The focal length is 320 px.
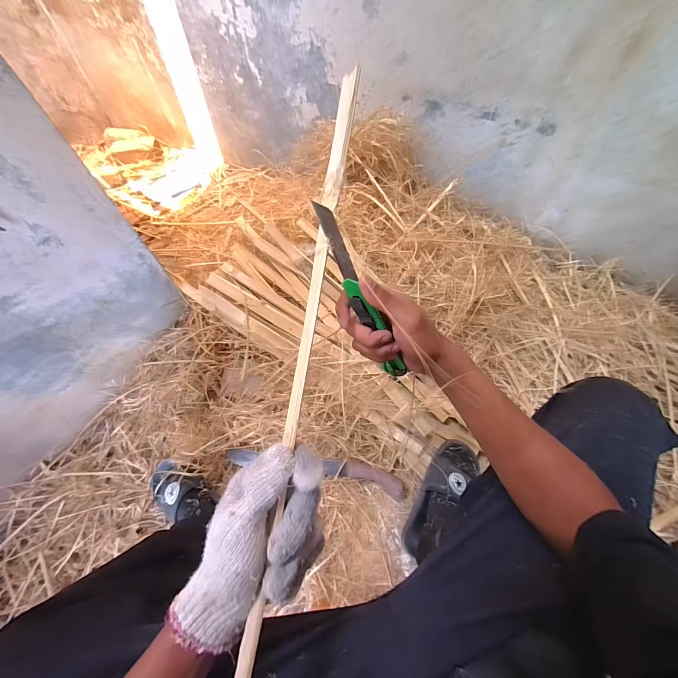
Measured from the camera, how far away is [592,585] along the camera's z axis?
0.24m

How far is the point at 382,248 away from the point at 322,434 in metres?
0.51

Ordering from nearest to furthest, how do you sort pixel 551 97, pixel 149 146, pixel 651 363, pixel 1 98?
1. pixel 1 98
2. pixel 551 97
3. pixel 651 363
4. pixel 149 146

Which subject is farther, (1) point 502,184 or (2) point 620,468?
(1) point 502,184

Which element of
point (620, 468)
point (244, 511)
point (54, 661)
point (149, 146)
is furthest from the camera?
point (149, 146)

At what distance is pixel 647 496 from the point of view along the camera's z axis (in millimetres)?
344

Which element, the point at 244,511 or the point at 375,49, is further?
the point at 375,49

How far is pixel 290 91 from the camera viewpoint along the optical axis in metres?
1.05

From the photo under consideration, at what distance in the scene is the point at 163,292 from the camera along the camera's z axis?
830 millimetres

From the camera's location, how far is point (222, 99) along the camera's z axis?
1229 millimetres

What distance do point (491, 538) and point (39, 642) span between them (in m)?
0.45

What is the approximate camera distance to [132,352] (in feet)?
2.72

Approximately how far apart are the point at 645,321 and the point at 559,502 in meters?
0.81

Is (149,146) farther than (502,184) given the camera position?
Yes

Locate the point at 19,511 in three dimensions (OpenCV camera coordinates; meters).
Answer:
(-0.752, 0.406, 0.746)

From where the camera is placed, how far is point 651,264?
828mm

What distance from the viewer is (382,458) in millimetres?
750

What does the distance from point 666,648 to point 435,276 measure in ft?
2.48

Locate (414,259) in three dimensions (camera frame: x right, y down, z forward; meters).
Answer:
(0.210, -0.219, 0.876)

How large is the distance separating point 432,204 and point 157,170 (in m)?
1.34

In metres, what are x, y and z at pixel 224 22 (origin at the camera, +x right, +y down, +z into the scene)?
(-0.358, -0.992, 0.994)

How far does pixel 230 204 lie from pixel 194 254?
297 mm

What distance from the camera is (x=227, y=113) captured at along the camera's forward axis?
1.27 metres
